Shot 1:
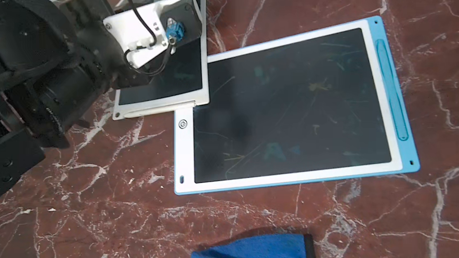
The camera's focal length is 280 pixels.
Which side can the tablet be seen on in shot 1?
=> right
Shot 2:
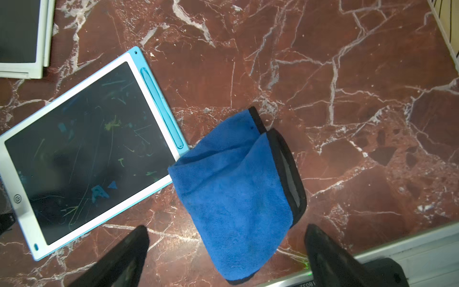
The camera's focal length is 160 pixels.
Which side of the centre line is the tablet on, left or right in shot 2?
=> left
